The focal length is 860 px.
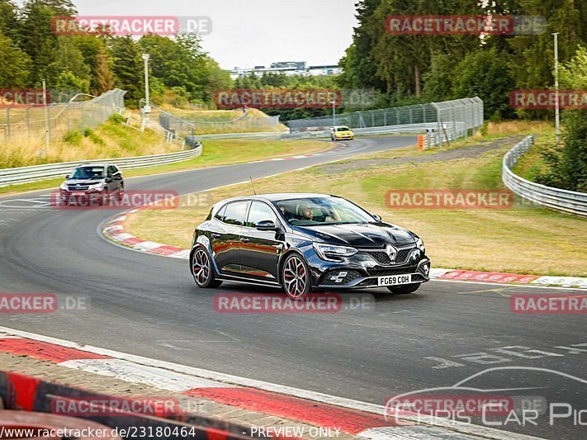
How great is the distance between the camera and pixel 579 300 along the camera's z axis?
462 inches

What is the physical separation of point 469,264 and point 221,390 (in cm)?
1000

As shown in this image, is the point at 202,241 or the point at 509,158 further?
the point at 509,158

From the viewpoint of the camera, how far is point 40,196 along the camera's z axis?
3571 cm

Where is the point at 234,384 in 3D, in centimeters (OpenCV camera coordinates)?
(-51, 142, 747)

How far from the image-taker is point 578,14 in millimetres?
67197

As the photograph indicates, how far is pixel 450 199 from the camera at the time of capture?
33579mm

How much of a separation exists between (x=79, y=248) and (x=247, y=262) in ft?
28.0

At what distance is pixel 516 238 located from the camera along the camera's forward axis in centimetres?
2286

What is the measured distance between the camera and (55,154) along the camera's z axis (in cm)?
4728

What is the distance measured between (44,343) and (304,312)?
3.36 m

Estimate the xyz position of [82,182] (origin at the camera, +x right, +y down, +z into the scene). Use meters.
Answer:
(-7.77, -1.37, 31.83)

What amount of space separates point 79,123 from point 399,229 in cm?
4293

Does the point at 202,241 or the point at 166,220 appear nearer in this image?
the point at 202,241

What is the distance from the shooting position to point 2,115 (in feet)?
172

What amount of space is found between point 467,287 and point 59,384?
959 cm

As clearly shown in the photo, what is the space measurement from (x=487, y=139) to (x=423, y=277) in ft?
162

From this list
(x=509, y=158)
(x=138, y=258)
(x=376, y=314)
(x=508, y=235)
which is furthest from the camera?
(x=509, y=158)

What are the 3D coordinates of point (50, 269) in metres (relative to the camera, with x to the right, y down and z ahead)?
(-4.67, 0.95, 16.59)

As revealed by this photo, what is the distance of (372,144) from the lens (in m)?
70.1

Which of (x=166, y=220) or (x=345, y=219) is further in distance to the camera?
(x=166, y=220)

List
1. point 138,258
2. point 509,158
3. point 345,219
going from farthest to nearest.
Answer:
point 509,158 > point 138,258 > point 345,219

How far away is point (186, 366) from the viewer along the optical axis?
8252 mm
